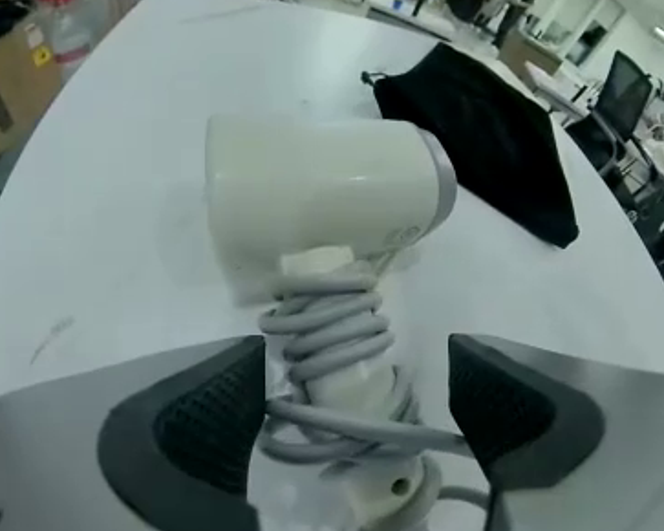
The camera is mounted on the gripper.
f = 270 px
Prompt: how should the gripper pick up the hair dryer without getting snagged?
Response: grip it gently around the barrel, keeping the jaws clear of the loose loops of cord.

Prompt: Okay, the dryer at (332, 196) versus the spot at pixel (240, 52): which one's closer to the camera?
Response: The dryer at (332, 196).

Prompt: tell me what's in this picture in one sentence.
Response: a gripper reaches toward a pale hair dryer with a grey cord wound around its handle, lying on a white table next to a black pouch in what looks like an office.

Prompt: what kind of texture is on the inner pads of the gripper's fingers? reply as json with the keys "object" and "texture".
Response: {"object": "gripper finger pads", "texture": "fine bumpy grid"}

